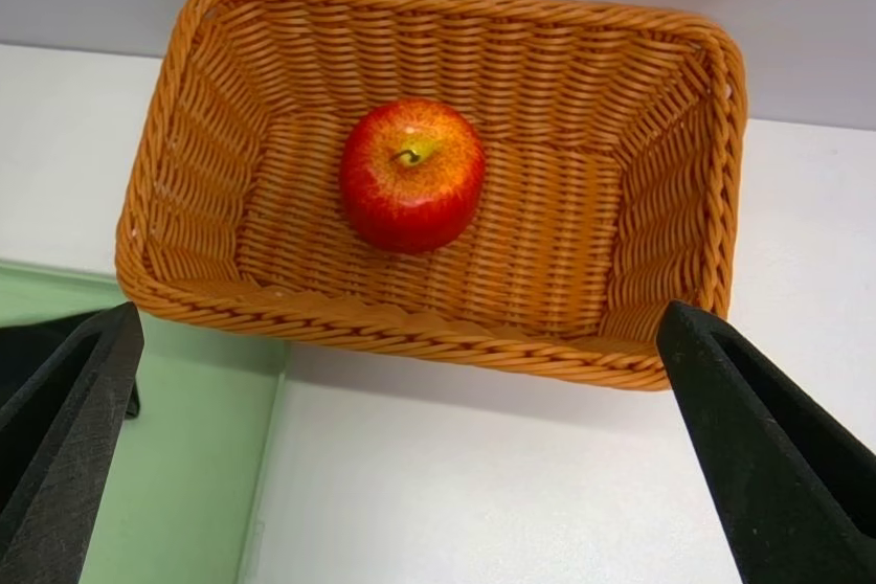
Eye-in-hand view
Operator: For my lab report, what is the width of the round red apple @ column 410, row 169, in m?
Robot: 0.072
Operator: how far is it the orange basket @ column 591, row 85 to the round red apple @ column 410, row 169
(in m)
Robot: 0.120
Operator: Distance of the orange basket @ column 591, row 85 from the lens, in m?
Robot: 0.371
